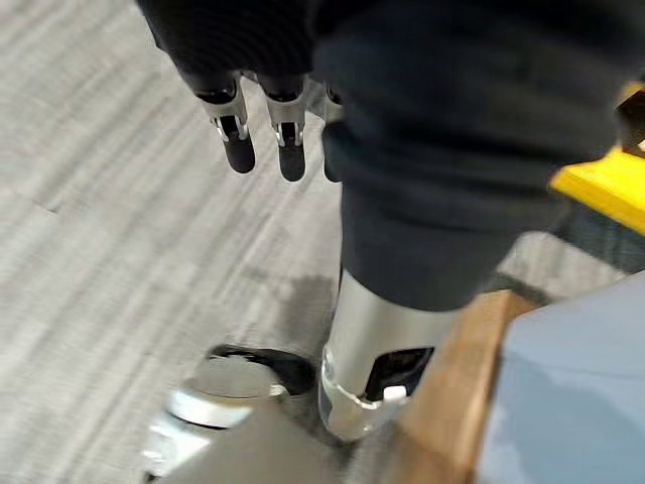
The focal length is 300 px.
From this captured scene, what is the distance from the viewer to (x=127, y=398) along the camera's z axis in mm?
518

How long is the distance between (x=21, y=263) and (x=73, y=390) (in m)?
0.256

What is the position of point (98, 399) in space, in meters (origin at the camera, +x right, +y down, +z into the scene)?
(-0.393, 0.252, 0.513)

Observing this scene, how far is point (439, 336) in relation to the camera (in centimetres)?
9.0

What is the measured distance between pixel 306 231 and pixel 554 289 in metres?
0.545

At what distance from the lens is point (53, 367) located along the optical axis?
519 mm

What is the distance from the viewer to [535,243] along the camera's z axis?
69.0 centimetres

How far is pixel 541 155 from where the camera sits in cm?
5.8

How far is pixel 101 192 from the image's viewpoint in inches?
24.34

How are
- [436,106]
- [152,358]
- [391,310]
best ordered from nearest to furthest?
[436,106] → [391,310] → [152,358]

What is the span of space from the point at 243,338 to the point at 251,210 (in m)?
0.262

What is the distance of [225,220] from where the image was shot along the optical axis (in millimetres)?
635

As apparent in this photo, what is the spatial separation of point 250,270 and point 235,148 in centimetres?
45.6

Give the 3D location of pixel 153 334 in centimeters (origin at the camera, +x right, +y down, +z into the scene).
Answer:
(-32.1, 15.2, 55.2)

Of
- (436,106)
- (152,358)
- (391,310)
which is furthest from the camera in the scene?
(152,358)

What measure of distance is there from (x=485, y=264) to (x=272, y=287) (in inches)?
21.80

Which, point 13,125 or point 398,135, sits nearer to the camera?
point 398,135

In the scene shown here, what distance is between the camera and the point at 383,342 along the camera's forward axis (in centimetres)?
9.3

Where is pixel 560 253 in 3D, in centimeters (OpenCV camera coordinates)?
(51.9, 0.7, 68.9)

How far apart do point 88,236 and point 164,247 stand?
14.3 centimetres

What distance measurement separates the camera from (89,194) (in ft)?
2.014

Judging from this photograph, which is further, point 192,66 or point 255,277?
point 255,277
